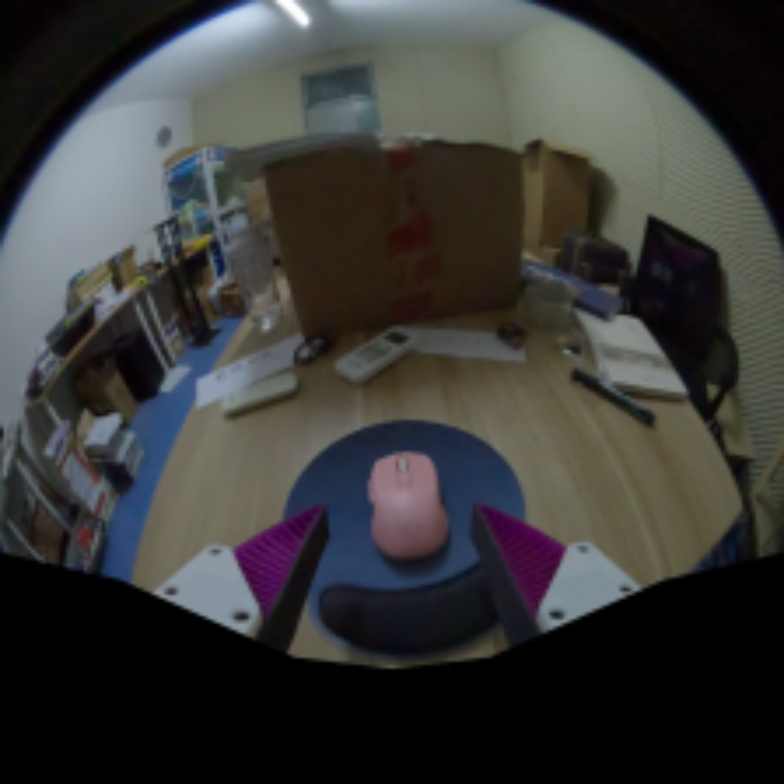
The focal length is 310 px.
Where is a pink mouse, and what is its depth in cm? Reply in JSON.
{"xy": [411, 519], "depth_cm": 22.3}
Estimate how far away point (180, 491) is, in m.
0.297
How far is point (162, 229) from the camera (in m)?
1.632
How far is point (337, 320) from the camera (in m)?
0.507
